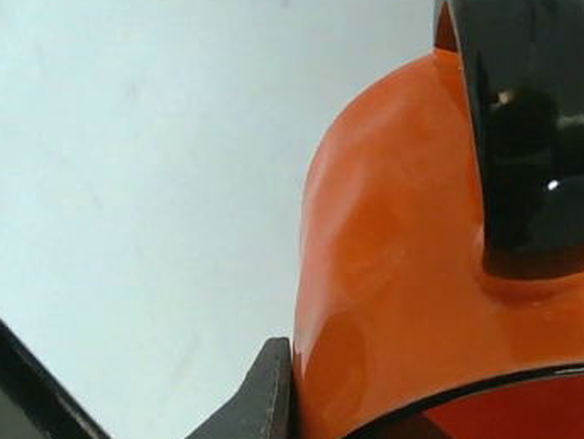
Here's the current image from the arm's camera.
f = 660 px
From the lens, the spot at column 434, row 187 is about 105 mm away.
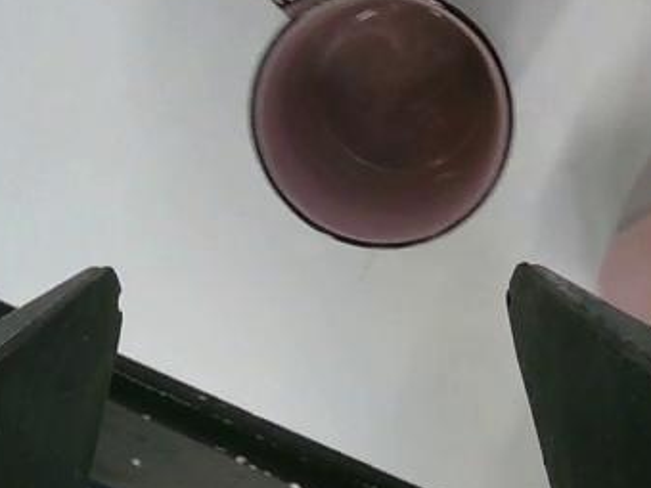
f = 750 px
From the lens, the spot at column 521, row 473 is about 378 mm away.
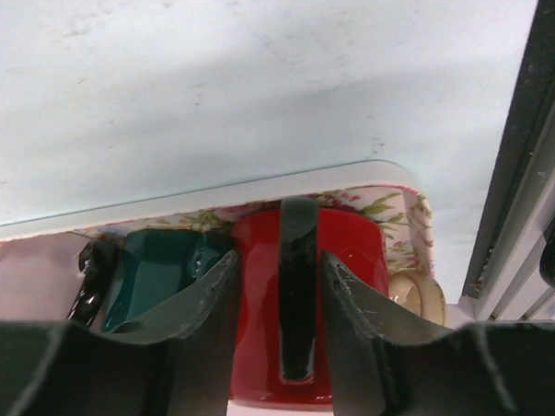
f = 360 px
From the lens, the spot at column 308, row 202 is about 142 mm away.
